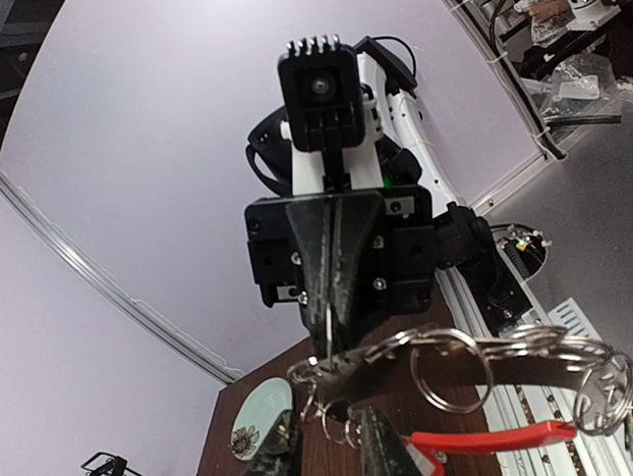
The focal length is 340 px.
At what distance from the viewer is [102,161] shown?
65.4 cm

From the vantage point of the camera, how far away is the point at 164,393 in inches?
30.47

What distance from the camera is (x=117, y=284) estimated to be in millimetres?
825

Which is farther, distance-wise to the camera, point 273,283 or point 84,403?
point 84,403

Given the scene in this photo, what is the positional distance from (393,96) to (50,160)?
788 millimetres

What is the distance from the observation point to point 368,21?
50.3 cm

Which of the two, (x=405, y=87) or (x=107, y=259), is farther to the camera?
(x=107, y=259)

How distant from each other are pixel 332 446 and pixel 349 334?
1.563 feet

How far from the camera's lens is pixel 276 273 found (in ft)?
0.607

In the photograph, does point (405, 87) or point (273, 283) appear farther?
point (405, 87)

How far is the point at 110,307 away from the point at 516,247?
0.957 meters

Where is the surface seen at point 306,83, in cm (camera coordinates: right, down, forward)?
(-0.5, -6.8, 13.9)

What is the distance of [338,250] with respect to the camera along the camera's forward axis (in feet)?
0.419

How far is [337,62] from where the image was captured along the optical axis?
0.430ft

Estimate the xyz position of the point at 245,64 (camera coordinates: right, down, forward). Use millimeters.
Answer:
(-128, -310, 553)

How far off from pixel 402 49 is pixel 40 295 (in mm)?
962

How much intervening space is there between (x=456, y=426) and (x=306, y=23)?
64.9cm

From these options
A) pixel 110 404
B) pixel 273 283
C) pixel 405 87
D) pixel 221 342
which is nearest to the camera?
pixel 273 283

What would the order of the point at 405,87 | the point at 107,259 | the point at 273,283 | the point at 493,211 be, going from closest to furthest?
the point at 273,283
the point at 405,87
the point at 493,211
the point at 107,259

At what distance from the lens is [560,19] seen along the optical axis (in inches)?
34.49

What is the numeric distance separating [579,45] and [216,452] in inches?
58.63

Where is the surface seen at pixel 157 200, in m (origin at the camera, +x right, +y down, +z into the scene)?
(-0.350, -0.084, 0.697)

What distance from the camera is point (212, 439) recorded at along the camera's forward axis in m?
0.741
